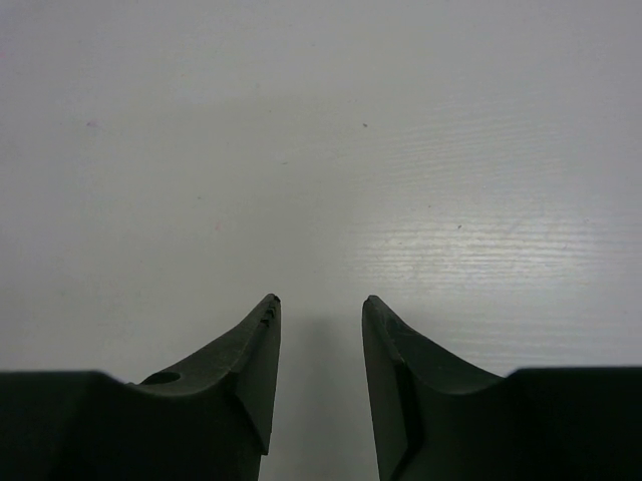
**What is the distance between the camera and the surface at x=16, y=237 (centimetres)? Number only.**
27.7

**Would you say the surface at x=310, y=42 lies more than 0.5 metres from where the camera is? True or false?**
false

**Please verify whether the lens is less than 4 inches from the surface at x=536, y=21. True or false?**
false

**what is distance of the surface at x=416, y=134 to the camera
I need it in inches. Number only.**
9.3

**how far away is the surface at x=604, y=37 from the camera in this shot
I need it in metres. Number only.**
0.226

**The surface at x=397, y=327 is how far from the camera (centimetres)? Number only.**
10.7

